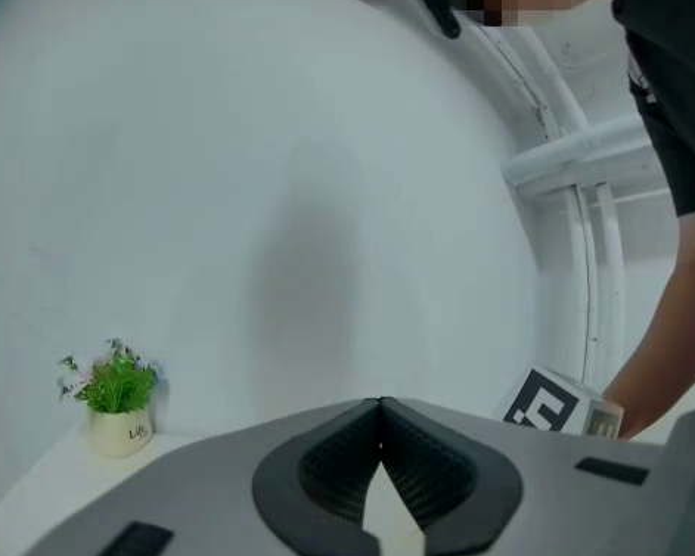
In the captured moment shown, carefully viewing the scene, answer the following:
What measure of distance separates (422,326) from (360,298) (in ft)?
0.776

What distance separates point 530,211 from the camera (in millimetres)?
1235

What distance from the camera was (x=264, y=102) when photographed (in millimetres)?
518

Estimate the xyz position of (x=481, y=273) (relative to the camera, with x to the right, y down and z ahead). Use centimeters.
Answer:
(56.5, -2.7, 83.8)

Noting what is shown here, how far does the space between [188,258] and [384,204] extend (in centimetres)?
51.9

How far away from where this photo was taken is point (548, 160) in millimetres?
841

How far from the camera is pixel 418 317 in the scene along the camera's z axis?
2.128 ft

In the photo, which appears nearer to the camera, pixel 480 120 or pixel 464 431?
pixel 464 431

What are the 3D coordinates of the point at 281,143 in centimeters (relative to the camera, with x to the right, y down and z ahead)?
(-17.5, -34.2, 52.8)

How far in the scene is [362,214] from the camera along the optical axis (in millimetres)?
606

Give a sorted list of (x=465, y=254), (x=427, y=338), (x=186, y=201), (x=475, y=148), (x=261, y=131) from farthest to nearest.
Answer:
1. (x=475, y=148)
2. (x=465, y=254)
3. (x=427, y=338)
4. (x=261, y=131)
5. (x=186, y=201)

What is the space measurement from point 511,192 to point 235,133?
1.427 m

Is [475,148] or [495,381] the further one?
[475,148]

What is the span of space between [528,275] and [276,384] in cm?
144.8

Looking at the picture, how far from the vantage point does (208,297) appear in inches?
16.69

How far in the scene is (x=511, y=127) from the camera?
1.313 m

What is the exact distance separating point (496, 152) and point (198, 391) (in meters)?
1.708

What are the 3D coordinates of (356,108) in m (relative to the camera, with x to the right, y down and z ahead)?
(0.014, -0.559, 0.646)

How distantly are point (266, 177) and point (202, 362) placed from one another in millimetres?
424

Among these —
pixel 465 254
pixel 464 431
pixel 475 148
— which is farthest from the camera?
pixel 475 148

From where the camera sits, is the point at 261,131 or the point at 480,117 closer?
the point at 261,131

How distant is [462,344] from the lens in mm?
728

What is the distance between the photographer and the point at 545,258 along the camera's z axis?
1198 millimetres
